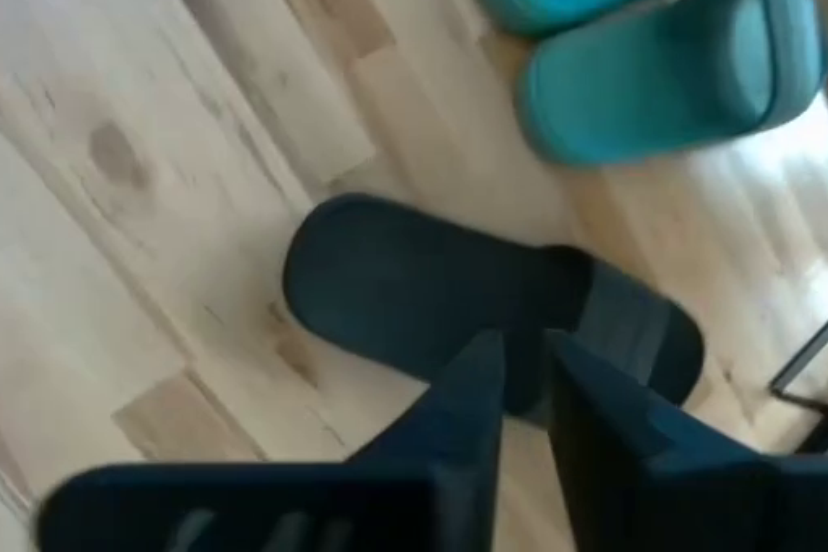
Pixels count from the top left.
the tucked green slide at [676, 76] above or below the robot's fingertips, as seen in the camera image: above
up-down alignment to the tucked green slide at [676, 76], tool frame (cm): up 5
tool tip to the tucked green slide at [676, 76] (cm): 29
